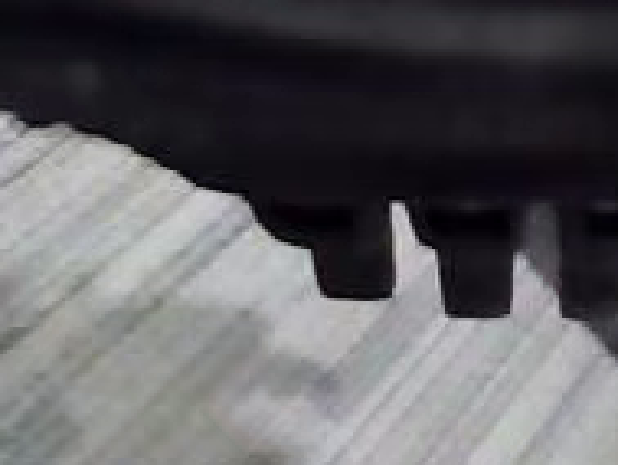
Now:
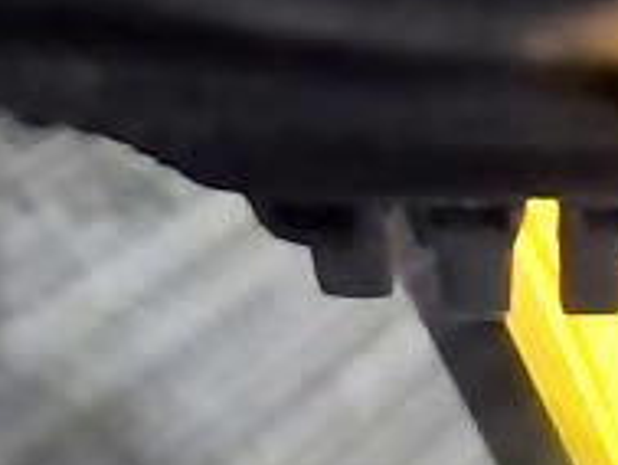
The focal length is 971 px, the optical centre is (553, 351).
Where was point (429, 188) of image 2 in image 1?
on the gripper
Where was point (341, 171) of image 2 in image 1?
on the gripper
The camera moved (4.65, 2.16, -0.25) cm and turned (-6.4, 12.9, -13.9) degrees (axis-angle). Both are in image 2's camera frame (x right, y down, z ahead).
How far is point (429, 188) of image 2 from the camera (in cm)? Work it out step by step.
Same point in image 1: it moves with the camera, so can't triangulate
Depth ≈ 8.2 cm
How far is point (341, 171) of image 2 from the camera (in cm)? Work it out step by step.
Same point in image 1: it moves with the camera, so can't triangulate
Depth ≈ 7.7 cm
